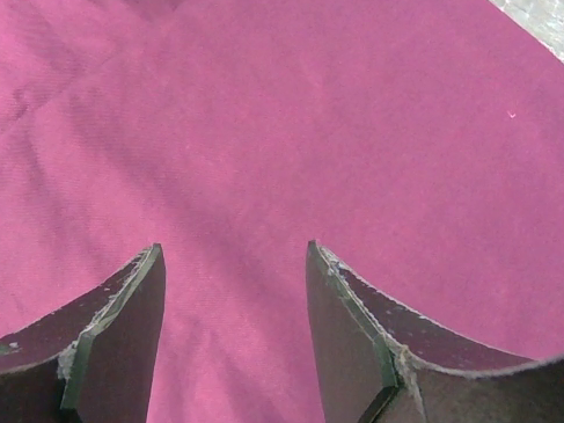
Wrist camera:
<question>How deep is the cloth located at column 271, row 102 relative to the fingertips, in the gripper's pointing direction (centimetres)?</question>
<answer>The cloth located at column 271, row 102: 16.8 centimetres.</answer>
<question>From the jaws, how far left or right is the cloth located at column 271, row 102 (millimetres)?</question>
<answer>Estimate: 22 millimetres to the right.</answer>
